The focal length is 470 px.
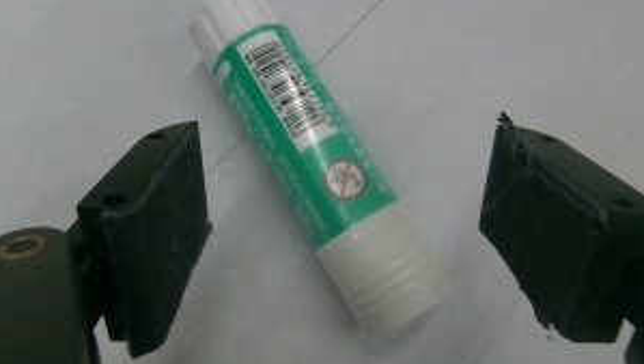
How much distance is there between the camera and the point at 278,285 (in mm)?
128

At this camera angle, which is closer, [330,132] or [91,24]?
[330,132]

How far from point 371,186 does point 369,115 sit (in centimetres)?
3.8

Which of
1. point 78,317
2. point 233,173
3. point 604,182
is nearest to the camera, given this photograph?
point 78,317

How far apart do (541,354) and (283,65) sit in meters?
0.11

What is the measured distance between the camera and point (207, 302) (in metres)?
0.12

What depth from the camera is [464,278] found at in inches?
5.29

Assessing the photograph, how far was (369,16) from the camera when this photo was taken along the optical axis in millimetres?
155

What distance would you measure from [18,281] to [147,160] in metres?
0.03

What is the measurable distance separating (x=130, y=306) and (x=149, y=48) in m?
0.09

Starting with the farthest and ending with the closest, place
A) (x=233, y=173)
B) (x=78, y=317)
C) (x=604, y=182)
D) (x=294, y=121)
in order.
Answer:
(x=233, y=173) > (x=294, y=121) > (x=604, y=182) > (x=78, y=317)

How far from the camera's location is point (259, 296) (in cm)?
12.6

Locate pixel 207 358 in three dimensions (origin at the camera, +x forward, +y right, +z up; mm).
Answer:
(120, -30, -46)

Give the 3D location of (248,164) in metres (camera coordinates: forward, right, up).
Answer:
(0.136, -0.021, 0.005)

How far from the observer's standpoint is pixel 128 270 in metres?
0.08

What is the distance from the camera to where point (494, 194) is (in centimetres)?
10.3

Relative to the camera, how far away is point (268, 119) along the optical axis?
0.382ft

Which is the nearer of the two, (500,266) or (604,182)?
(604,182)

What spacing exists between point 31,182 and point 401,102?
0.360ft

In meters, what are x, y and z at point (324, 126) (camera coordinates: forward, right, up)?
(0.115, 0.000, 0.014)

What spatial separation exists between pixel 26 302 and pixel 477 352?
111 mm

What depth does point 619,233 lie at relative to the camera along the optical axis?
0.07 m
